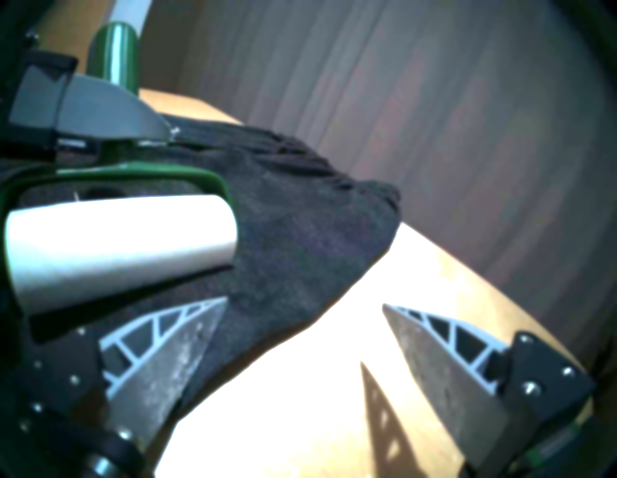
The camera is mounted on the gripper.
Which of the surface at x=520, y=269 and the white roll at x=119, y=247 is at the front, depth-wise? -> white roll at x=119, y=247
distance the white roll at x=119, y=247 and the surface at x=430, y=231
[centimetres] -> 108.3
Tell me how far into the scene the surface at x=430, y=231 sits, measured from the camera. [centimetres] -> 98.0
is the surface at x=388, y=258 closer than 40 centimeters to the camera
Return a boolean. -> true
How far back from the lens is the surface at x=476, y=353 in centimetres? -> 6.4
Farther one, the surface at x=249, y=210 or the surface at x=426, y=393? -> surface at x=249, y=210
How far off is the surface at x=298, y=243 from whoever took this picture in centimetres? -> 19.6
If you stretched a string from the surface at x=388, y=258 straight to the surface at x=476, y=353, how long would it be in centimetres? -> 21.1
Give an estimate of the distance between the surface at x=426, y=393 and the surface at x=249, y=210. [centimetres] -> 19.1
